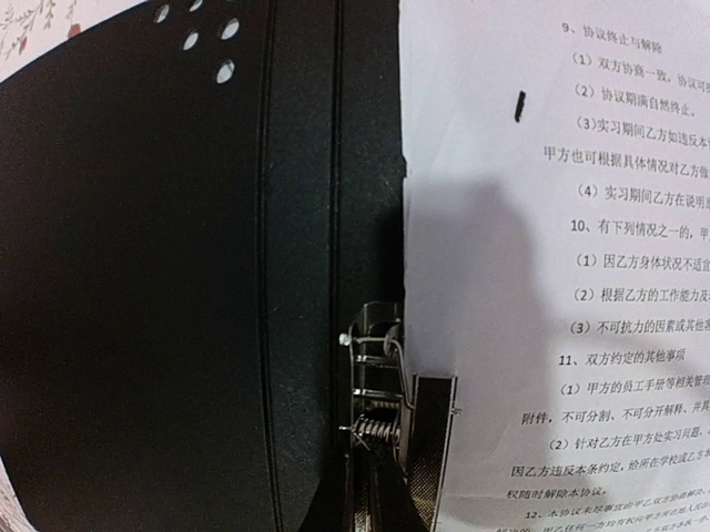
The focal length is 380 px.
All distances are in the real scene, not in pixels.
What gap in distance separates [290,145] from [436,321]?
0.058m

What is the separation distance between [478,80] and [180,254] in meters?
0.095

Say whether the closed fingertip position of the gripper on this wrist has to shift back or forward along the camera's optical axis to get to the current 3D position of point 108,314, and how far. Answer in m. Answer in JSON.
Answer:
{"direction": "forward", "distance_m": 0.021}

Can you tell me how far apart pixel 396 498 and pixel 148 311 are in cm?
9.3

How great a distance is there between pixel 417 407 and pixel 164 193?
9.5 cm

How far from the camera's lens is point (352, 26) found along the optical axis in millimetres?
88

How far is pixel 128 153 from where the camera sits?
0.107m

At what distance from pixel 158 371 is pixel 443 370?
9.0 cm

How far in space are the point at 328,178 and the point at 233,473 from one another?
0.097 m

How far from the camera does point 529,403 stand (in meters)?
0.086

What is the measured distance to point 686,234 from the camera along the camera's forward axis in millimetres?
74

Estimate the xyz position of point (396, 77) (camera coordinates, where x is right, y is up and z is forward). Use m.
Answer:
(0.010, 0.047, 0.087)

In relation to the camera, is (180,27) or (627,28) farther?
(180,27)

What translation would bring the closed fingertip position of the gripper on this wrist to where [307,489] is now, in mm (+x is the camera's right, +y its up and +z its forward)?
(-16, -16, 8)

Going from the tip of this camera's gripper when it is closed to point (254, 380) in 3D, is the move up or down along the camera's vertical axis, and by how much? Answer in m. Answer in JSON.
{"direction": "up", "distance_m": 0.020}

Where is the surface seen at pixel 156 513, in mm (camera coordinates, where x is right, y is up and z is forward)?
(-85, -106, 121)

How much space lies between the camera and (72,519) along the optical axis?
0.144 m

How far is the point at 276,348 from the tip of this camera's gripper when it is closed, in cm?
3.8

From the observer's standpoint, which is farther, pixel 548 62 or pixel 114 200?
pixel 114 200

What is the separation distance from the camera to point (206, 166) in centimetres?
10.1

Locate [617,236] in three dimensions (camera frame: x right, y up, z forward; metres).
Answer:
(0.065, 0.007, 0.079)

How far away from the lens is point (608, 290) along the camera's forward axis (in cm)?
8.0

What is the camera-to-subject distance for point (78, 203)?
0.114m

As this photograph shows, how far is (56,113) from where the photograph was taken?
11.6 cm
